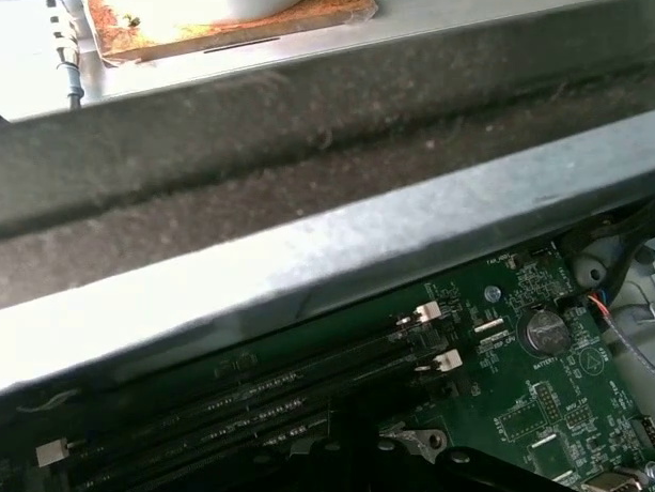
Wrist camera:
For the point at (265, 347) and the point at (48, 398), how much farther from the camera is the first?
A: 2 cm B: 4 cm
B
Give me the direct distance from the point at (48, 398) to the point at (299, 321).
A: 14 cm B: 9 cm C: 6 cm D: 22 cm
B
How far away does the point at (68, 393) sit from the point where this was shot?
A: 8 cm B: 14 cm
B
